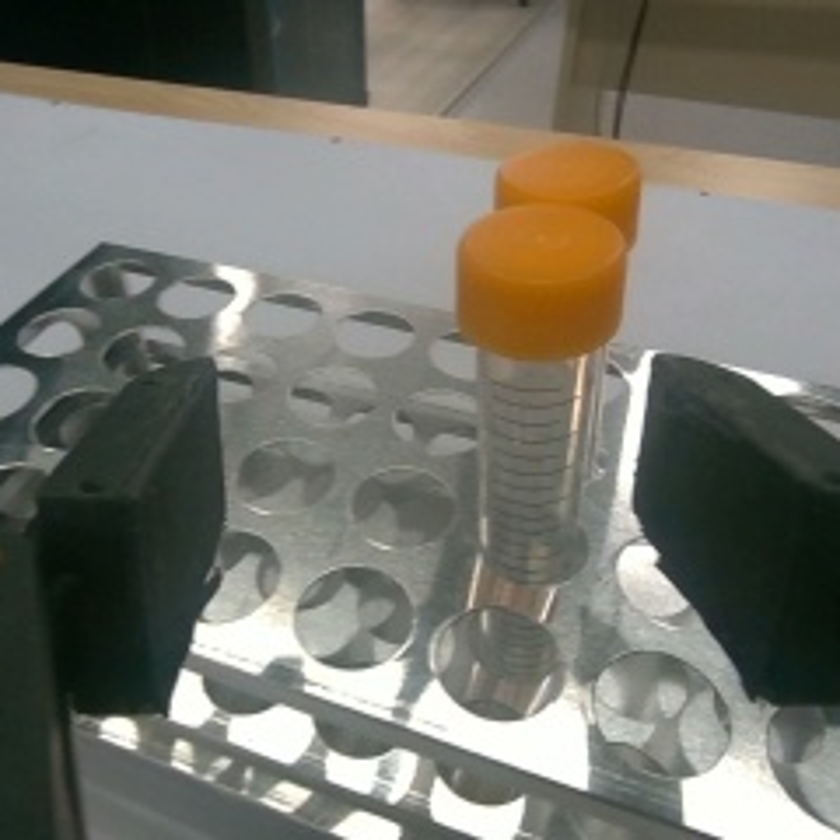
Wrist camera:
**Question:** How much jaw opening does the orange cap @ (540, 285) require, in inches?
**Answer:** 0.8 in

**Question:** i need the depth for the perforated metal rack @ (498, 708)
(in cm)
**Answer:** 10.7 cm

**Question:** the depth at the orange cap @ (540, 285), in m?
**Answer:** 0.087 m

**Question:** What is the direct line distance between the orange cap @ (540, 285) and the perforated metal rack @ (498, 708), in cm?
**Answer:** 6.0 cm

